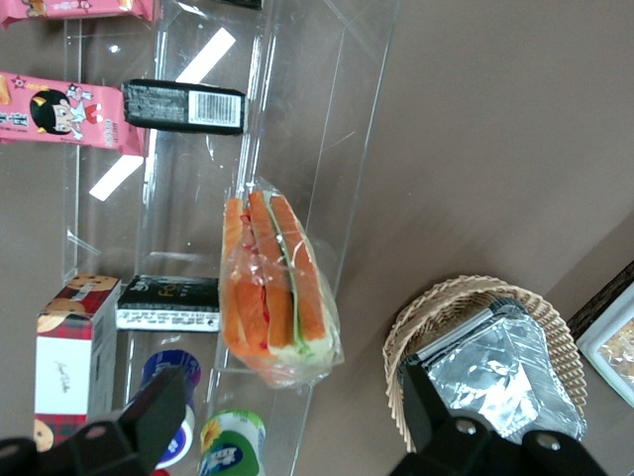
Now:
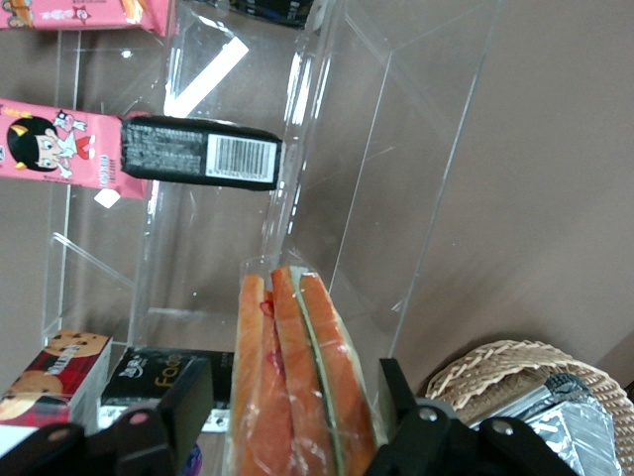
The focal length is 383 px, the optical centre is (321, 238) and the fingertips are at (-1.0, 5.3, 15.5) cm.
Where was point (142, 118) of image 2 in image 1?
[138, 80]
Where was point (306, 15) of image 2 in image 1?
out of view
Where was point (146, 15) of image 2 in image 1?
[136, 4]
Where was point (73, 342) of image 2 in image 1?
[90, 281]
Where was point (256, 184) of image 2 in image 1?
[227, 129]
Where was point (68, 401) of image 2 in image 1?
[91, 317]
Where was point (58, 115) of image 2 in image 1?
[70, 88]
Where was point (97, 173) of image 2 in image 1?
[103, 134]
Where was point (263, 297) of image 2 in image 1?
[242, 212]
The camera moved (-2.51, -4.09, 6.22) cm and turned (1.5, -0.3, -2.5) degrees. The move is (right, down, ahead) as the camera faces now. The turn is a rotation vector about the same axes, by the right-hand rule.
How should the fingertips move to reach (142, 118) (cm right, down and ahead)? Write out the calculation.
In image 1: (138, 80)
Lens distortion: small
With the camera's turn undone = (138, 80) rotated by (-1.5, 0.3, 2.5) degrees = (149, 84)
Disparity in y = 84 − 118 = -34 px
Pixels from centre = 84 − 238 = -154 px
Depth = (focal length × move down − pixels from centre × move ahead) / disparity = (383 × (-4.09) − (-154) × 6.22) / (-34) = (-1566.47 − (-957.88)) / (-34) = -608.59 / (-34) = 17.9 cm
Right of the camera = (x − centre x) × depth / focal length = (142 − 321) × 17.9 / 383 = -8.4 cm
Down from the camera = (y − centre y) × depth / focal length = (118 − 238) × 17.9 / 383 = -5.6 cm
Offset = (right, down, depth) − fingertips = (-8.4, -5.6, 17.9) − (-1.0, 5.3, 15.5) = (-7.4, -10.9, 2.4) cm
Would closing now pinch that exact spot? no
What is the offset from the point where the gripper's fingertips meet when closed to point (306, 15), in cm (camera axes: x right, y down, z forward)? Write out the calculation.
In image 1: out of view, so can't triangulate
Depth ≈ 18.6 cm
Right of the camera ≈ -0.7 cm
Down from the camera ≈ -11.0 cm
Offset = (right, down, depth) − fingertips = (-0.7, -11.0, 18.6) − (-1.0, 5.3, 15.5) = (0.3, -16.3, 3.1) cm
Would closing now pinch that exact spot? no
